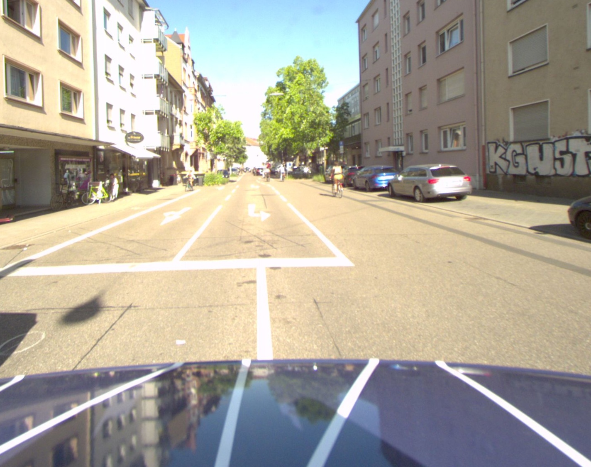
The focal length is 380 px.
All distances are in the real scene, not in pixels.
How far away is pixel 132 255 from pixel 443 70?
20.4 metres

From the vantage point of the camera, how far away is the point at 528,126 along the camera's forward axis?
15.9 meters

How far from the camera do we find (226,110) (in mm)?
37800

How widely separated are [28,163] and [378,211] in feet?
45.3

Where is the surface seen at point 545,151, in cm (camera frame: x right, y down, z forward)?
(907, -312, 1499)

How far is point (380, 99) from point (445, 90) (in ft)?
35.0

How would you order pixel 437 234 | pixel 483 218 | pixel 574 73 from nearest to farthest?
pixel 437 234, pixel 483 218, pixel 574 73

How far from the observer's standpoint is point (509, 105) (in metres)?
16.5

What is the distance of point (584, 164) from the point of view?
13.5 m

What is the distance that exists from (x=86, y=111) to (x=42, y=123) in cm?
414

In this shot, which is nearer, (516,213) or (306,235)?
(306,235)

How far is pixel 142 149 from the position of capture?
25.4m

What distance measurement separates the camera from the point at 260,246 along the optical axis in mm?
7956

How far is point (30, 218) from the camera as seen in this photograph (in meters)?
12.6

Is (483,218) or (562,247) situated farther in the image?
(483,218)

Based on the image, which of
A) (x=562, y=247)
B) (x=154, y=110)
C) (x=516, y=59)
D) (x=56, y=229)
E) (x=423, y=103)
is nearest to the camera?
(x=562, y=247)

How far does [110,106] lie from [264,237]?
16.9 metres

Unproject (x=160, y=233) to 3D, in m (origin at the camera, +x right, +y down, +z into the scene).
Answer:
(-3.66, 0.02, 9.84)

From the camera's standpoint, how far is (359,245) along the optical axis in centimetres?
814

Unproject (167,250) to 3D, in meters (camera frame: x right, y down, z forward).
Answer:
(-2.74, 0.35, 7.86)

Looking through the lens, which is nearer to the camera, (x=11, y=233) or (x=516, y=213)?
(x=11, y=233)

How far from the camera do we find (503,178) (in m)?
17.7

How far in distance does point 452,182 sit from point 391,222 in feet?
15.1
